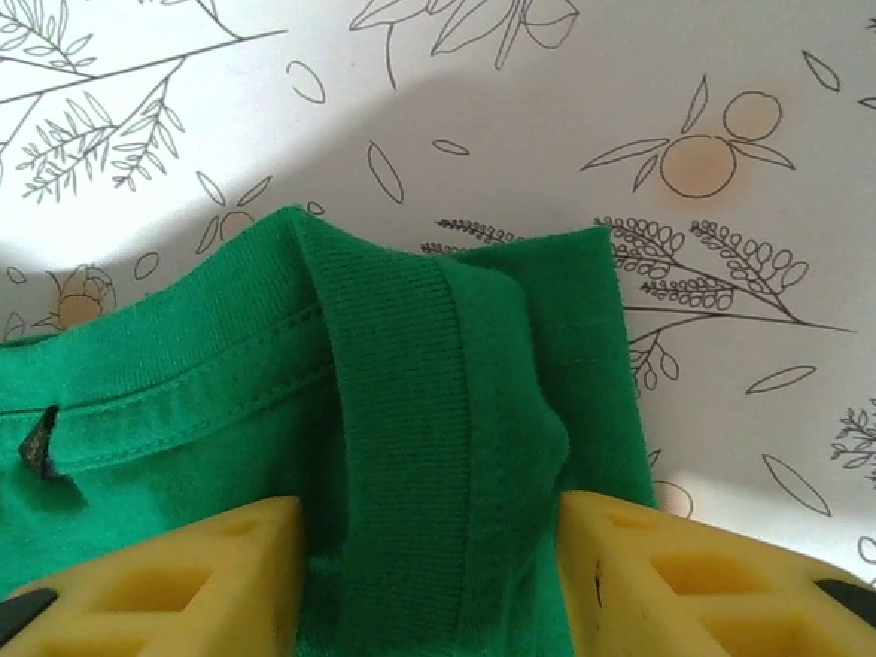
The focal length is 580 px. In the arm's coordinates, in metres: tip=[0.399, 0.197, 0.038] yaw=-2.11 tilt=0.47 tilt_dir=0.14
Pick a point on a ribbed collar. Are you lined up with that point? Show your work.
Ribbed collar: at (391, 389)
Going straight down, the gripper lands at: (431, 520)
Offset right in the image: about -0.004 m
Offset up in the image: about 0.023 m
Image right, in the arm's axes = (cos(yaw), sin(yaw)) = (cos(-2.11), sin(-2.11)) = (-0.513, -0.858)
Image up, in the arm's axes = (-sin(yaw), cos(yaw)) = (0.858, -0.513)
Move = offset right * image right + offset up * image up = -0.004 * (-0.513, -0.858) + 0.023 * (0.858, -0.513) = (0.022, -0.008) m
Goal = tip + move = (0.399, 0.197) + (0.022, -0.008) = (0.421, 0.189) m
Length of the move = sqrt(0.022^2 + (-0.008)^2) = 0.023 m
Lined up (within 0.02 m)? 0.023 >= 0.02, so no
